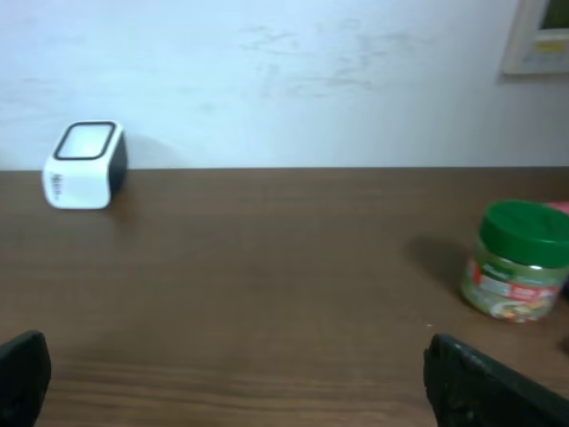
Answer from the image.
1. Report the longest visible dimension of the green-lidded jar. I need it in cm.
9.9 centimetres
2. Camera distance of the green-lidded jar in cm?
28.5 centimetres
